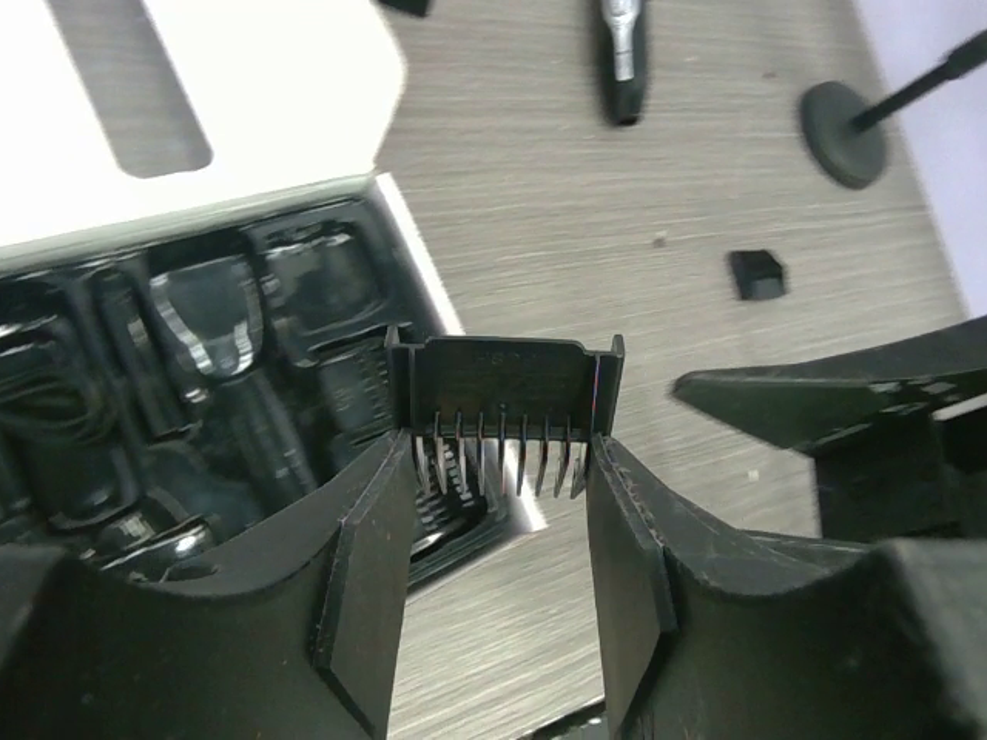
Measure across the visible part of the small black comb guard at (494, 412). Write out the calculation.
Real size ≈ 4.8 cm
Edge pixels: (394, 408), (614, 417)
Apparent size = √((614 - 394)² + (417 - 408)²) = 220 px
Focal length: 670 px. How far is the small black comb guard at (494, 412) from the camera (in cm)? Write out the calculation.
Depth = focal length × real size / apparent size = 670 × 4.8 / 220 = 14.6 cm
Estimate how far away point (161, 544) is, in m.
0.273
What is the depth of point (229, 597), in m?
0.057
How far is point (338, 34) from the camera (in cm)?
32.2
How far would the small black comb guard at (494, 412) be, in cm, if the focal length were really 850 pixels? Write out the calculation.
Depth = focal length × real size / apparent size = 850 × 4.8 / 220 = 18.5 cm
